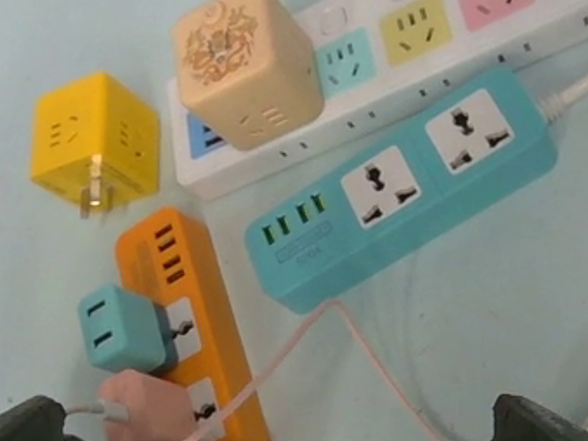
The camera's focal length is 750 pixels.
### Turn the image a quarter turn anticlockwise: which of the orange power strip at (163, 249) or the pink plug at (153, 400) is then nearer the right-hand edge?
the pink plug

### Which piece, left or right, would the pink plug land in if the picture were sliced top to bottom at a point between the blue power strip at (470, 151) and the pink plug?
left

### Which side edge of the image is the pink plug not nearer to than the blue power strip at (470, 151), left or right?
right

